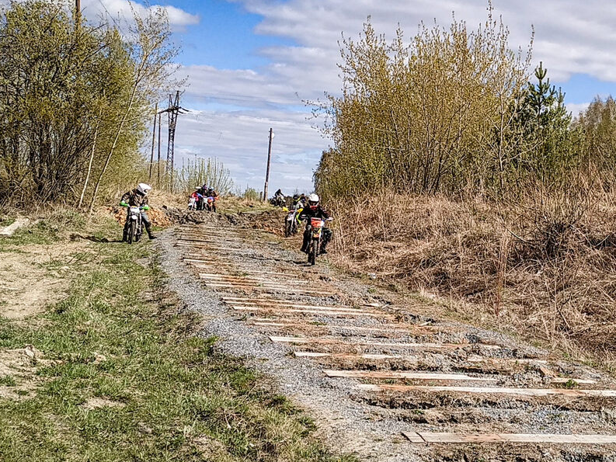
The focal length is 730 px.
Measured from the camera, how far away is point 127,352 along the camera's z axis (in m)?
8.10

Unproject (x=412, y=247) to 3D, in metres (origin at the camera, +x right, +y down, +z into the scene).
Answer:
(2.25, 0.34, 15.61)

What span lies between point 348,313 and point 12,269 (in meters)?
6.47

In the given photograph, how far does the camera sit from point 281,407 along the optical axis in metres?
6.03

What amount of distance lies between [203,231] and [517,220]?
13.6 m

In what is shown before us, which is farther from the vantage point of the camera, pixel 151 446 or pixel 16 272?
pixel 16 272

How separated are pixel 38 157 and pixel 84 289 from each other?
49.8 ft

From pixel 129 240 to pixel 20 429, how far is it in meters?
14.8

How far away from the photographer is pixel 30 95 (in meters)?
24.9

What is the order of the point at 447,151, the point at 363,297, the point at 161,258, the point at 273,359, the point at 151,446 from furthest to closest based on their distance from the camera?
the point at 447,151 → the point at 161,258 → the point at 363,297 → the point at 273,359 → the point at 151,446

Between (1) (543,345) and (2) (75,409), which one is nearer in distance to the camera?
(2) (75,409)

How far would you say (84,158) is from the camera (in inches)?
1039

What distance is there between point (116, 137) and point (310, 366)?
812 inches

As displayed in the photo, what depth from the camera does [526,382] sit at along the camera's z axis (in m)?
7.04

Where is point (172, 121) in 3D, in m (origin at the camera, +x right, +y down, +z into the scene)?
(-10.30, -8.66, 59.17)

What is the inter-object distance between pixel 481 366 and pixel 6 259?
414 inches

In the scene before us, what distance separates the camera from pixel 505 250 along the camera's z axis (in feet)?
42.2

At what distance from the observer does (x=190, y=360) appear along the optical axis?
25.5 feet

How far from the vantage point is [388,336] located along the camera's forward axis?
923 centimetres

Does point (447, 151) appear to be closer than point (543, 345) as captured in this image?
No

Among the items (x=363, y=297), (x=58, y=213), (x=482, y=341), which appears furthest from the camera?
(x=58, y=213)

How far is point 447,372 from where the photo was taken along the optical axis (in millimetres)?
7419

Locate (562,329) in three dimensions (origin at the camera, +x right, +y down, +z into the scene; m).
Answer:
(3.44, 1.35, 9.76)
